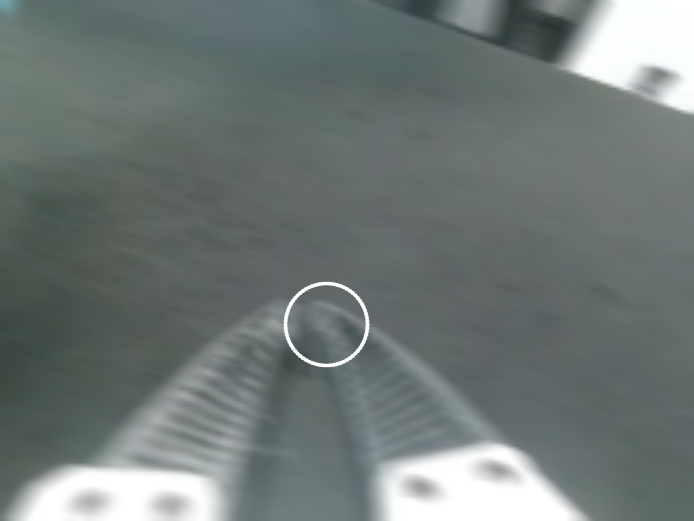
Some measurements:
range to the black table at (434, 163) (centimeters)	33.6
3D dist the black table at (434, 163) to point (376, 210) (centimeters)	6.5
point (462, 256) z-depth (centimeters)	28.9
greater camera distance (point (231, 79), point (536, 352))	point (231, 79)
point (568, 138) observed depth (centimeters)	37.7
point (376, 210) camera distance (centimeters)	30.0
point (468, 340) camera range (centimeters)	25.5
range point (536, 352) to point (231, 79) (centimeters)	27.4
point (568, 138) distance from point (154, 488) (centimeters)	38.4
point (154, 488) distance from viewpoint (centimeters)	7.7
